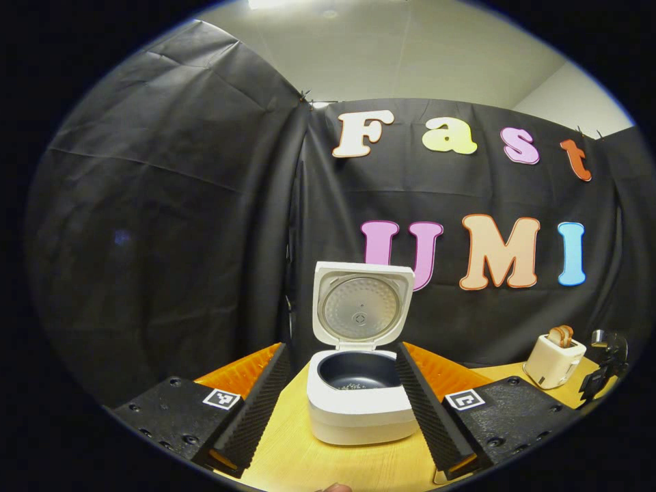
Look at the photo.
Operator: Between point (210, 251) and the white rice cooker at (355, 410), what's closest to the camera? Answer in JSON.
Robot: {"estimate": "white rice cooker at (355, 410)"}
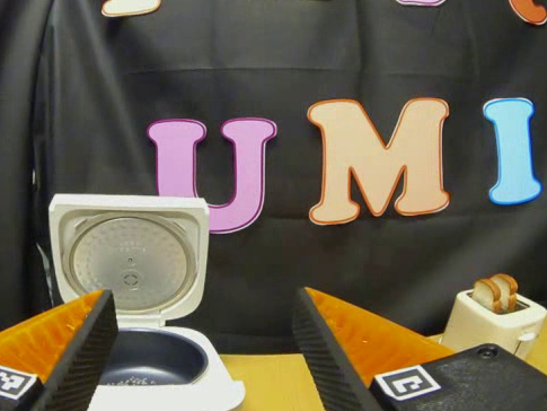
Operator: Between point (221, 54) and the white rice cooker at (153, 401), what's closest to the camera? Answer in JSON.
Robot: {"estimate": "white rice cooker at (153, 401)"}
